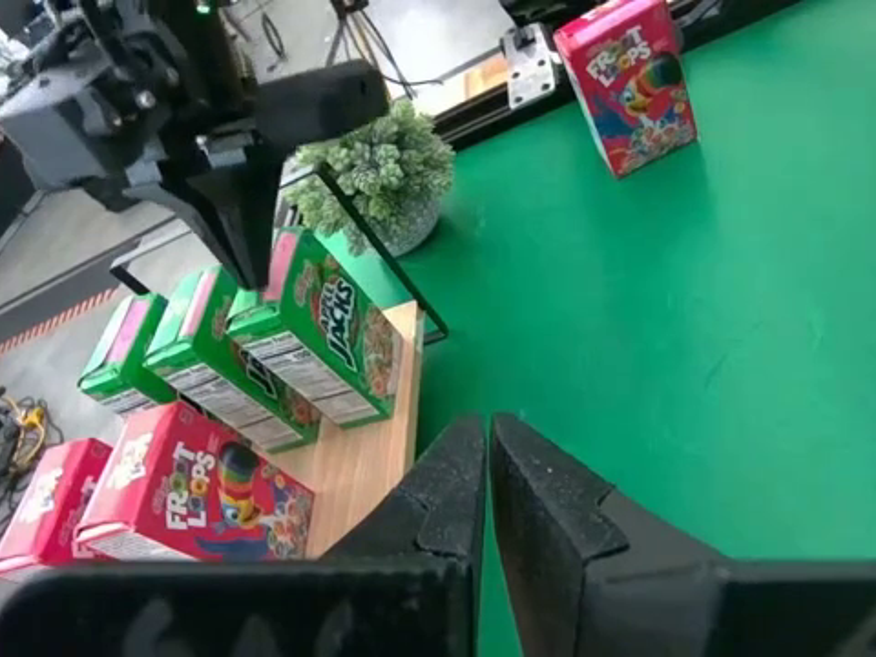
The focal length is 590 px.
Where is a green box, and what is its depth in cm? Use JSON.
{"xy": [205, 367], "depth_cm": 35.3}
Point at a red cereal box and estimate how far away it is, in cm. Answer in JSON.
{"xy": [35, 548], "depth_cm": 29.4}
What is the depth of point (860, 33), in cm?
45.6
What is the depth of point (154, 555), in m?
0.287
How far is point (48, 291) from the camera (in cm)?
361.5
